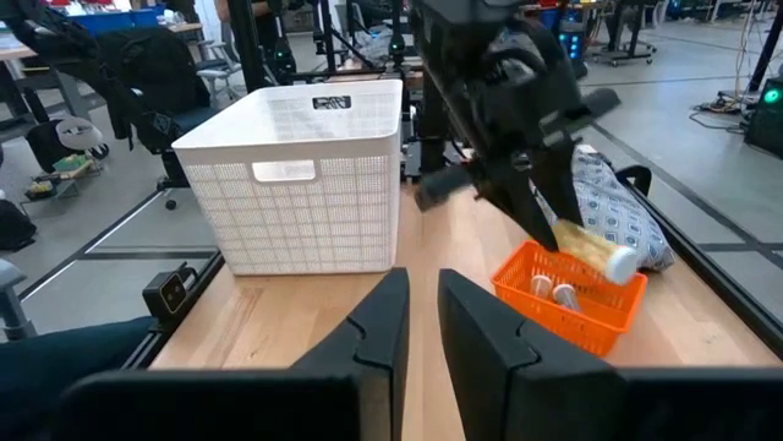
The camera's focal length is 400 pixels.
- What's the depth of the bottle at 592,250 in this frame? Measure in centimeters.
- 29.9 centimeters
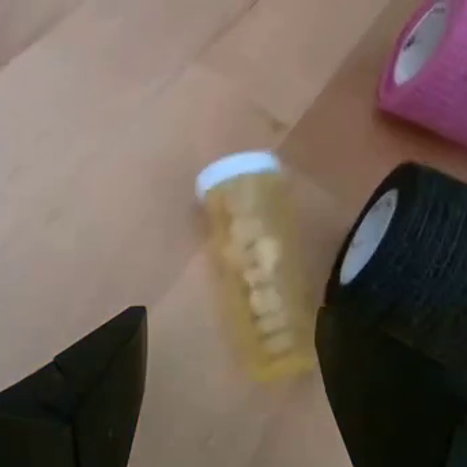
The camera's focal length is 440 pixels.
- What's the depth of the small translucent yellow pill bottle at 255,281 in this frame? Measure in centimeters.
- 14.0 centimeters
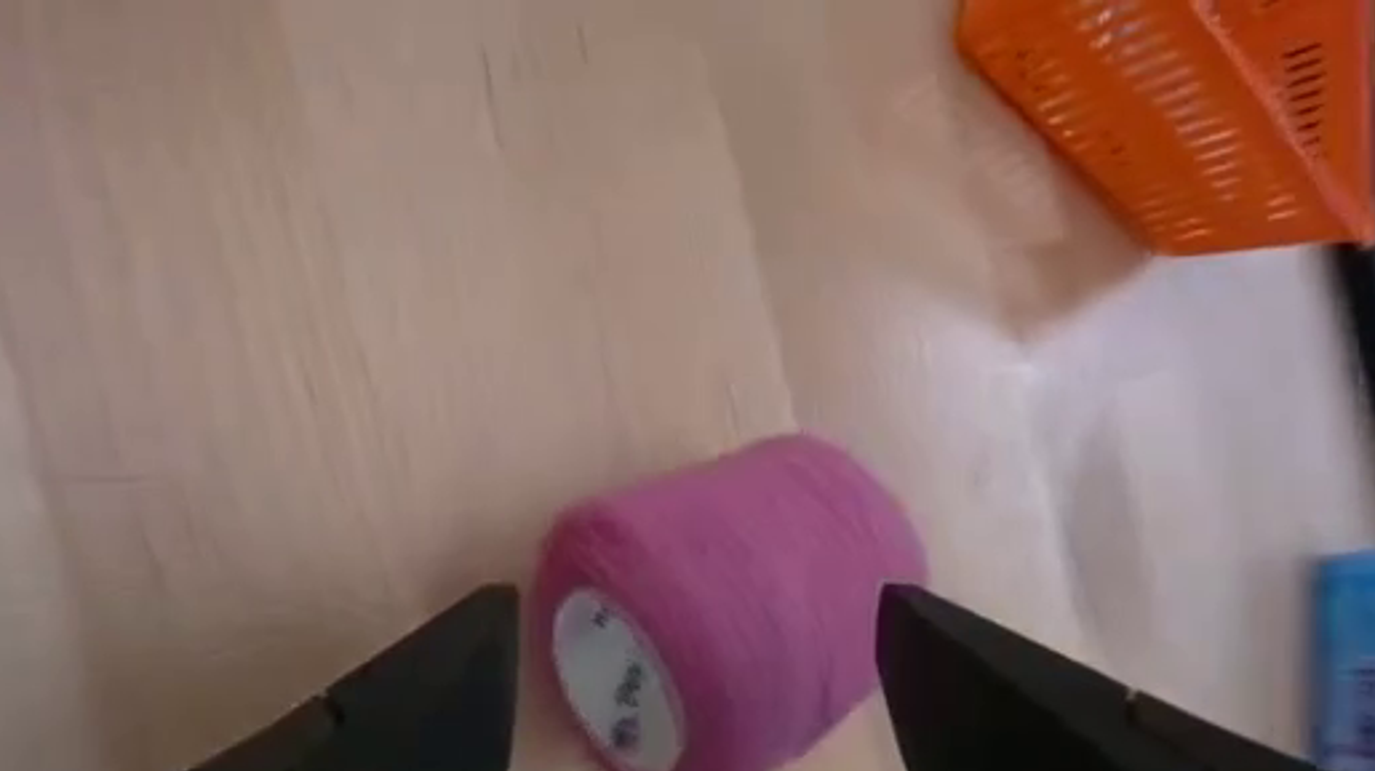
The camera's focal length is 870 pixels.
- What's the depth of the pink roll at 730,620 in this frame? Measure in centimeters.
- 11.6 centimeters
